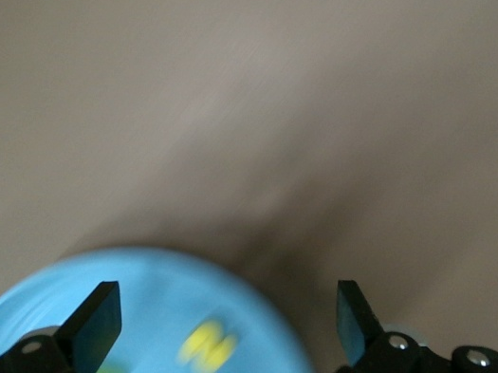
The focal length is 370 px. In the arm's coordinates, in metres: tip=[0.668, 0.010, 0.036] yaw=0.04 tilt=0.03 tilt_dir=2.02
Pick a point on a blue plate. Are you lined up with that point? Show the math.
Blue plate: pixel (192, 318)
Where the gripper would land: (236, 255)
Offset right in the picture ≈ -0.024 m
Offset up in the picture ≈ -0.032 m
Picture right, in the arm's axes = (cos(yaw), sin(yaw)) = (cos(0.04), sin(0.04)) = (0.999, 0.040)
Picture up, in the arm's axes = (-sin(yaw), cos(yaw)) = (-0.040, 0.999)
Move = offset right × picture right + offset up × picture up = -0.024 × (0.999, 0.040) + (-0.032) × (-0.040, 0.999) = (-0.023, -0.033) m
New position = tip + move = (0.668, 0.010) + (-0.023, -0.033) = (0.645, -0.023) m
Distance to move = √((-0.023)² + (-0.033)²) = 0.040 m
Lined up (within 0.02 m)? 0.040 ≥ 0.02, so no
